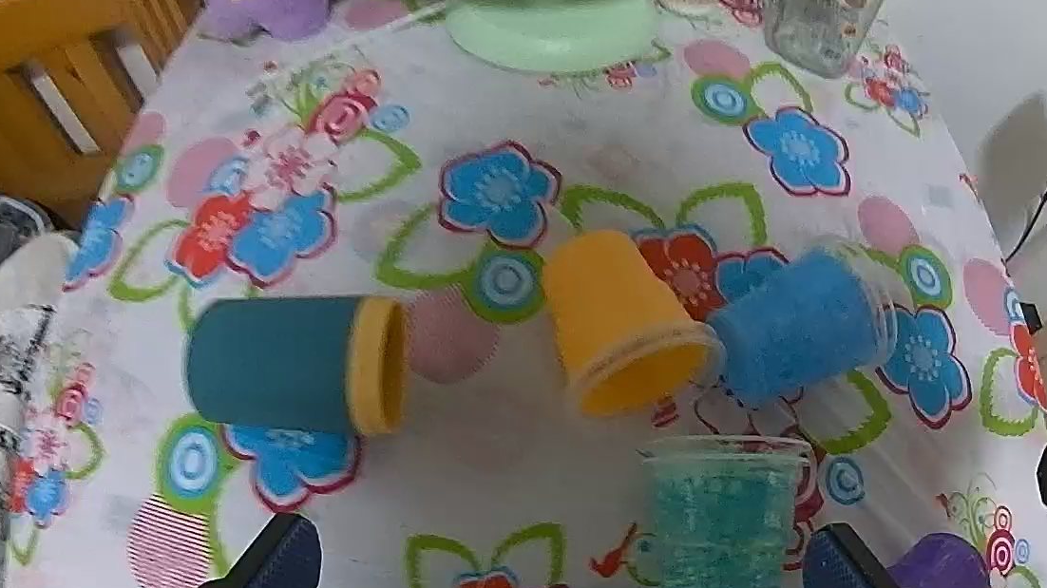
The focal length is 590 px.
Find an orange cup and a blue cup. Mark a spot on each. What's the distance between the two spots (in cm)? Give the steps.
Orange cup: at (628, 342), depth: about 23.5 cm
Blue cup: at (818, 320), depth: about 25.9 cm
Difference in the image plane: about 9.6 cm
Depth difference = 25.9 - 23.5 = 2.4 cm
Straight-line distance = sqrt(difference in the image plane^2 + depth difference^2) = sqrt(9.6^2 + 2.4^2) = 9.9 cm
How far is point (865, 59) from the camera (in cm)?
44.8
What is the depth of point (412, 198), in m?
0.348
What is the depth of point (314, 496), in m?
0.273
